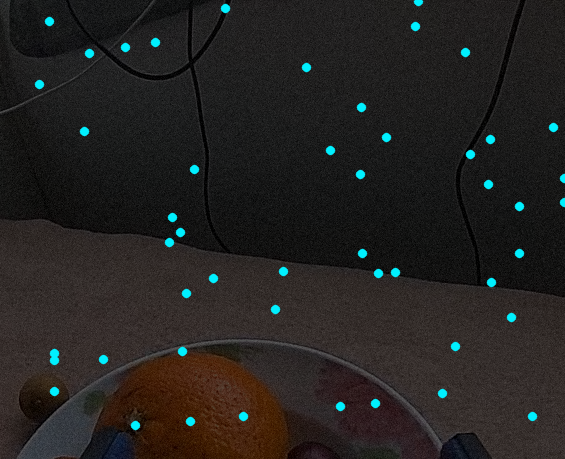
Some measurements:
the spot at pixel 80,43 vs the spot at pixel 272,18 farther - The spot at pixel 80,43
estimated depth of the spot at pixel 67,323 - 29.1 centimeters
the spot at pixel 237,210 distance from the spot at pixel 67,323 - 22.5 centimeters
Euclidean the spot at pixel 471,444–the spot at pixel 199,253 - 26.2 centimeters
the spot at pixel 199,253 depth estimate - 34.1 centimeters
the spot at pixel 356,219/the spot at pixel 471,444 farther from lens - The spot at pixel 356,219
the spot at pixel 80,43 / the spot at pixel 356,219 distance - 31.2 centimeters
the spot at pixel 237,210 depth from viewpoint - 48.5 centimeters
